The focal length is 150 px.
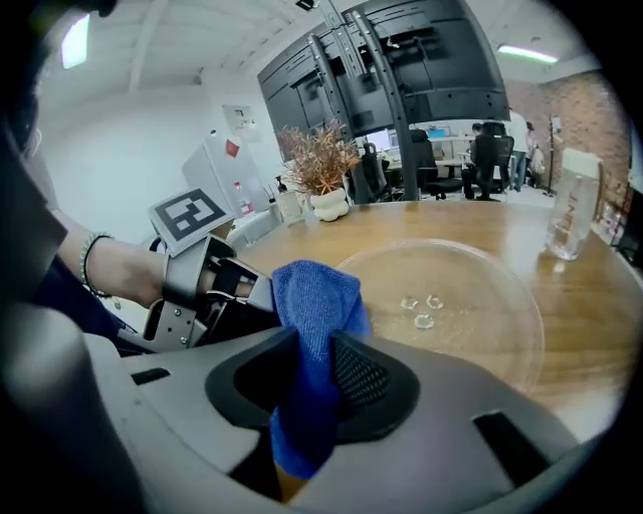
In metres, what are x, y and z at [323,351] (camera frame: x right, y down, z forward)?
(0.004, 0.069, 0.099)

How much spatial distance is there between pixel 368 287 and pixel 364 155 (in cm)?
179.0

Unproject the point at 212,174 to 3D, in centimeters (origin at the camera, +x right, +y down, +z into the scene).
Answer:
(-92.1, -71.2, 107.6)

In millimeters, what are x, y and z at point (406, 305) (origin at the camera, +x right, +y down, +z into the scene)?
(96, 54, 147)

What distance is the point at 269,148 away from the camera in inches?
75.57

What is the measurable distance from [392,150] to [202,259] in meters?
2.747

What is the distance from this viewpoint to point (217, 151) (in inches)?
41.29

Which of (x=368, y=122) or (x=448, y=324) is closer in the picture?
(x=448, y=324)

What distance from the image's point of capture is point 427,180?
154.6 centimetres

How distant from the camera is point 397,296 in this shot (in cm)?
16.1

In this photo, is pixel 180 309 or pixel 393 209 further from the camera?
pixel 393 209

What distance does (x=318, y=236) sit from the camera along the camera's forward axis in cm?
38.0

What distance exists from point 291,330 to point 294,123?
1014mm

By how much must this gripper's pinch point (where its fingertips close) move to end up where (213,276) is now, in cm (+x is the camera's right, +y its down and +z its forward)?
(-8.8, -3.4, 1.6)

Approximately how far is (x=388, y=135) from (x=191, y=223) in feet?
9.394

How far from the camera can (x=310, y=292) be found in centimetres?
11.3

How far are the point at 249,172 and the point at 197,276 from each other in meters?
1.725

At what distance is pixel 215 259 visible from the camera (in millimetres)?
124

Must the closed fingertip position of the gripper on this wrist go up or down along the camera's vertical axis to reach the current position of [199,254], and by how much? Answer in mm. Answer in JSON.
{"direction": "up", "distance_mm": 54}

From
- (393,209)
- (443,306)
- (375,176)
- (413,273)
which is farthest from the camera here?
(375,176)

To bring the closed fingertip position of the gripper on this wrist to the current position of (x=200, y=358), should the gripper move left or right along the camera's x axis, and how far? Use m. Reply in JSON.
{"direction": "left", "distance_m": 0.047}

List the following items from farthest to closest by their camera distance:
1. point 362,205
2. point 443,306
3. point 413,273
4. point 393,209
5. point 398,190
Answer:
point 398,190, point 362,205, point 393,209, point 413,273, point 443,306

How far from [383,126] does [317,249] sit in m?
0.586

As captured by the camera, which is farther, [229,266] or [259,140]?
[259,140]

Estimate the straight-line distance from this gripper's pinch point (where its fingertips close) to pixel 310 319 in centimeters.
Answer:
0.8

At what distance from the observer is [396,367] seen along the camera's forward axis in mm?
54

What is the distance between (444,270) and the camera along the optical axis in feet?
0.529
